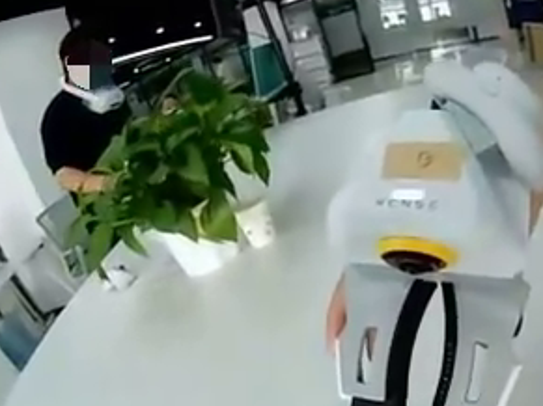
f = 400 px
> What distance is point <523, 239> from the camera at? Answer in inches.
4.6 in from the camera.
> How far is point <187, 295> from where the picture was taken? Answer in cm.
About 67.8 cm from the camera.
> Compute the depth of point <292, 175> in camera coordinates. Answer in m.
Roughly 1.028 m.
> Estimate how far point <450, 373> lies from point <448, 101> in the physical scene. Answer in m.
It comes to 0.111 m.
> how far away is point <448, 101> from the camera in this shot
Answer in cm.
Somewhere near 12.5 cm.
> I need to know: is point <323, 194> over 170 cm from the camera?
no
